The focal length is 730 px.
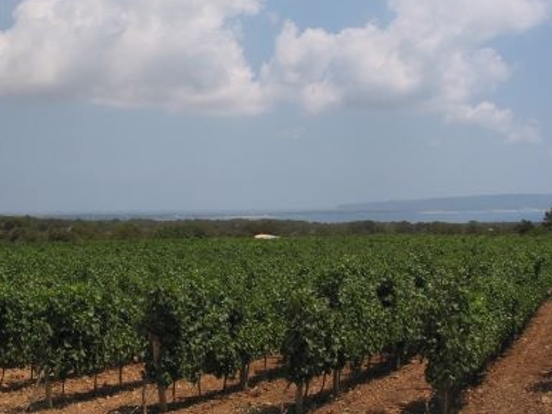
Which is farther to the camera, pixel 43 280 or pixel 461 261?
pixel 461 261

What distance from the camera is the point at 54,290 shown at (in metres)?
17.1

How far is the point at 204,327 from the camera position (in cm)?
1617

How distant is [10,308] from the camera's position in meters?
18.1

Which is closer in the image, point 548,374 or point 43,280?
point 548,374

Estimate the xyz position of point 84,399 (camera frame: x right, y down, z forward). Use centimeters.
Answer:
(-454, 456, 1701)

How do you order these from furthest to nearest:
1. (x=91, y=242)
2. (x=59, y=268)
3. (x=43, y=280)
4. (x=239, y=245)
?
(x=91, y=242)
(x=239, y=245)
(x=59, y=268)
(x=43, y=280)

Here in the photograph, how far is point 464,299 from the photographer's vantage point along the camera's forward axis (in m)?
14.9

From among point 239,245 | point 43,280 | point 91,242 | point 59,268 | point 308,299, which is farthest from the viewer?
point 91,242

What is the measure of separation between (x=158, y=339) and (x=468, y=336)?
6.44 m

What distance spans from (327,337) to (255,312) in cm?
341

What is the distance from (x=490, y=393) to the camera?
15912mm

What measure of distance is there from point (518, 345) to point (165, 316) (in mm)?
12574

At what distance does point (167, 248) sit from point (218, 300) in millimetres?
37997

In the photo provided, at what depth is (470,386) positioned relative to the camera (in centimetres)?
1681

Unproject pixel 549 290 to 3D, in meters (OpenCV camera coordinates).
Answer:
(11.99, 3.69, 31.75)

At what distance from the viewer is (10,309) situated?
1803 cm

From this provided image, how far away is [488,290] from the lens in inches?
752

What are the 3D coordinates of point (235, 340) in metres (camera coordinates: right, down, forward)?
(-0.96, 3.16, 16.99)

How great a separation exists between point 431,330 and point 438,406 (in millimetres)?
1583

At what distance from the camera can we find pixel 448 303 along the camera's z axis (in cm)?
1481

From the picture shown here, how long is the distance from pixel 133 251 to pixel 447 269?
97.8ft

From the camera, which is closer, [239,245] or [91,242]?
[239,245]
